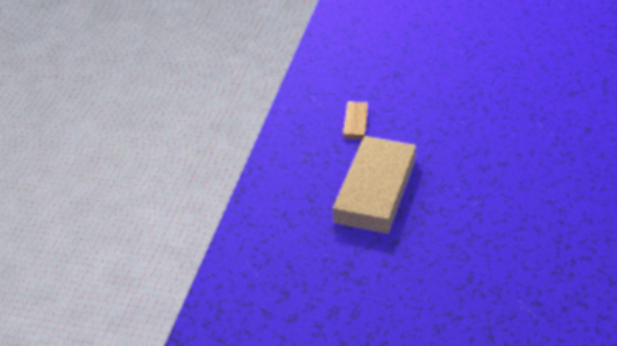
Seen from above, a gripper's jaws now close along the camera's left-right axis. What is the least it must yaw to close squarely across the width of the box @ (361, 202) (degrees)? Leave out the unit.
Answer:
21
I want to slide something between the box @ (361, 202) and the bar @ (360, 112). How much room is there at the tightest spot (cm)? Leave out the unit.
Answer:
2.1
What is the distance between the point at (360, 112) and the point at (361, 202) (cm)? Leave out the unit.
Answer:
18.4
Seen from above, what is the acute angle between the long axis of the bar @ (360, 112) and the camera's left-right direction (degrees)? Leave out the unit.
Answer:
83
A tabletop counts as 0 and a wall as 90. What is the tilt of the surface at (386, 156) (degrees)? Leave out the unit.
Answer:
0
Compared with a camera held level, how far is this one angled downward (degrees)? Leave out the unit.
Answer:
42
